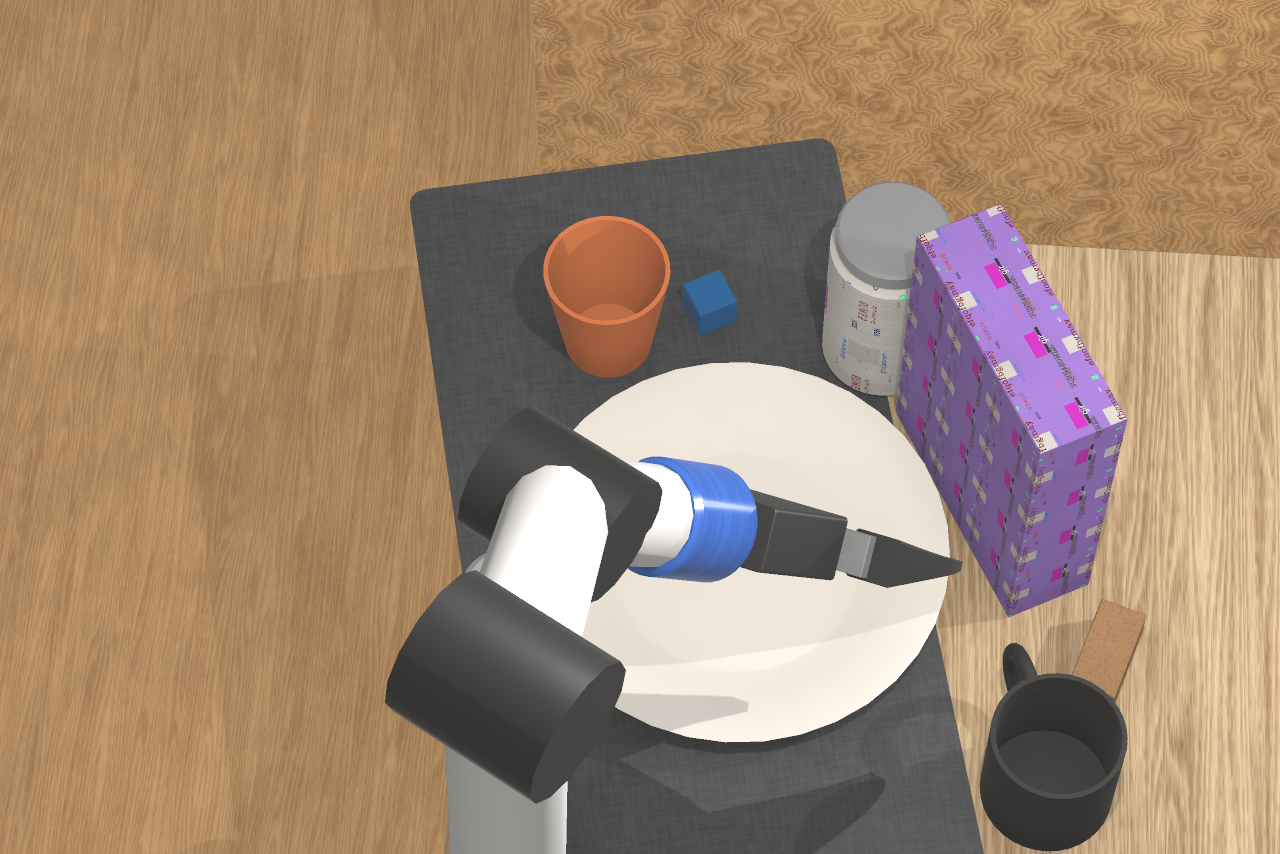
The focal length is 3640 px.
**Question:** Checking: how far is the box at pixel (1007, 409) from my camera right now?
**Answer:** 209 cm.

**Question:** camera distance: the block at pixel (709, 302) less than the point at (714, 562)? Write 1 for yes and 0 for no.
**Answer:** 0

**Question:** quick check: the point at (905, 103) or the point at (599, 336) closer to cam?
**Answer:** The point at (599, 336).

